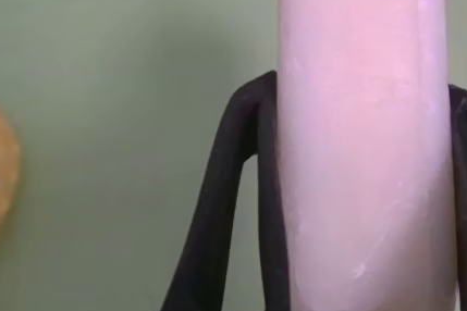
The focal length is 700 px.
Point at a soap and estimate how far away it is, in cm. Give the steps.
Pixel: (365, 82)
Opposite edges: (277, 110), (448, 102)
Size in the image = √((448 - 277)² + (110 - 102)²) = 171 px
Actual size ≈ 2.6 cm
Depth = focal length · actual size / size in the image = 700 · 2.6 / 171 = 10.6 cm
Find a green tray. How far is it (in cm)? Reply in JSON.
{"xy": [109, 29], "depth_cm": 27.3}
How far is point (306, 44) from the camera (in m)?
0.106
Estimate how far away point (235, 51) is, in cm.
27.1
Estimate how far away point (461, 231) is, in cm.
9.9
